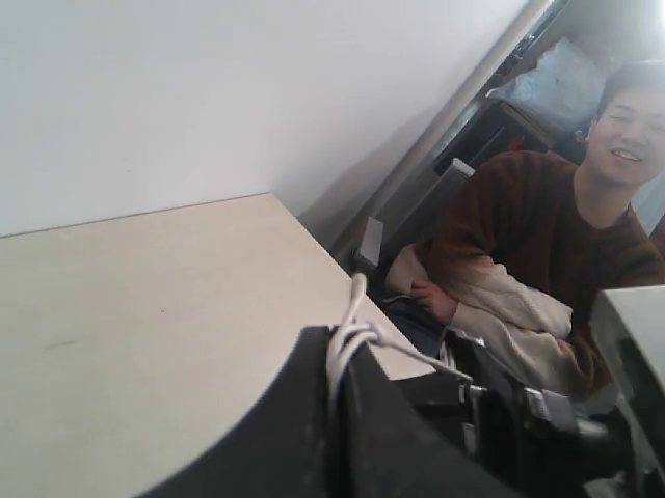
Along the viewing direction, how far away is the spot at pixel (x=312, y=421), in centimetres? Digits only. 7.7
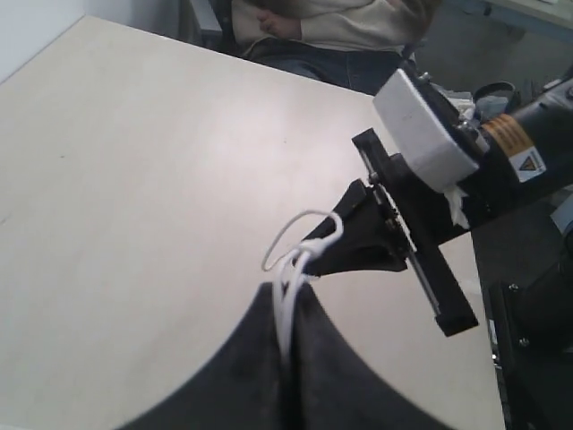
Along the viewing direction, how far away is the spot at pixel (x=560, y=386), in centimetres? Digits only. 44.2
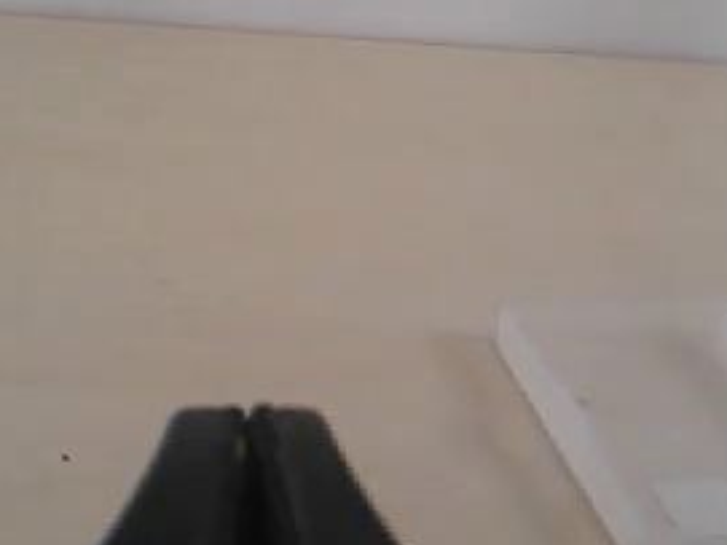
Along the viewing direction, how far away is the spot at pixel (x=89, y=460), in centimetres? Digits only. 40.2
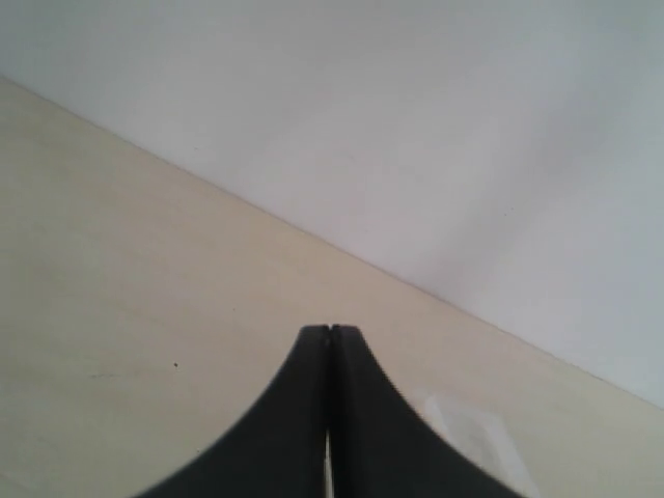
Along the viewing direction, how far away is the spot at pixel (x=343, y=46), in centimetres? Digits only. 58.3
